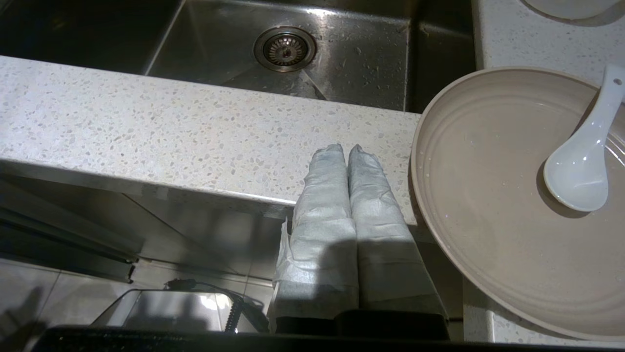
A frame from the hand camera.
The camera sees the plate near (488, 205) at a depth of 9 inches.
The estimated depth of the white spoon near (583, 156) from the camera is 9 inches.
The distance separating the surface at (249, 182) and the white spoon near (583, 156) is roughly 10 inches.
